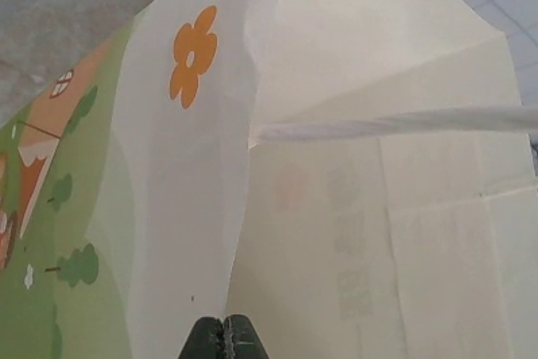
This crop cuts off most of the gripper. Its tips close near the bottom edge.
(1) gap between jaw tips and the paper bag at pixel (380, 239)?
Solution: That's about 13.4 centimetres.
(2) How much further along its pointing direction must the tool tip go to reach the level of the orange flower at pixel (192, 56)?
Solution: Approx. 5.0 centimetres.
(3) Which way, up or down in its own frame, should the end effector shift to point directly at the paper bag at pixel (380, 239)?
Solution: Move the gripper down.
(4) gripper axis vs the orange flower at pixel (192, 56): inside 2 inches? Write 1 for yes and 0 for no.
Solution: 1
